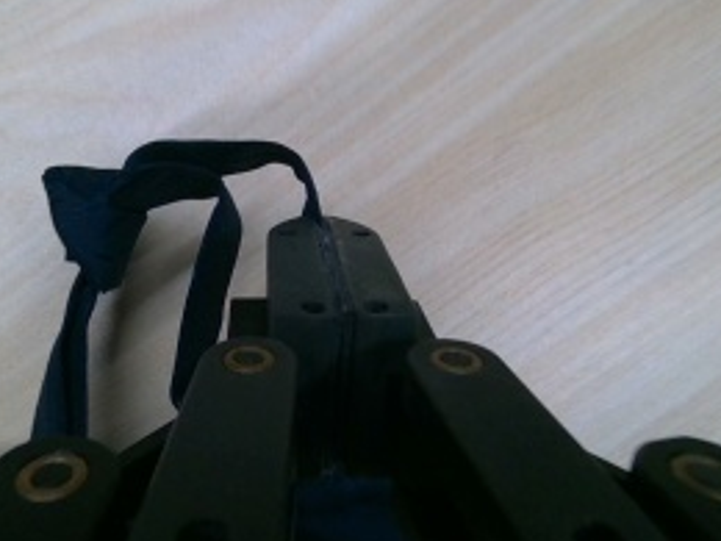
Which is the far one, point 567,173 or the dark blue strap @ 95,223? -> Point 567,173.
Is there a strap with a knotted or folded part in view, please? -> Yes, there is a strap with a bunched, knot-like part on the left.
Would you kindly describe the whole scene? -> A dark gripper with several jointed links reaches up from the bottom of the photo over a pale surface with a wood-like grain. A dark blue fabric strap loops from the gripper's tip over to the left, where it has a bunched, knot-like part.
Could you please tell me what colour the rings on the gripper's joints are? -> Brassy gold-brown
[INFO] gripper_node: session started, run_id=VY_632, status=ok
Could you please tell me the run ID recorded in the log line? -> The run ID in the log line is VY_632.
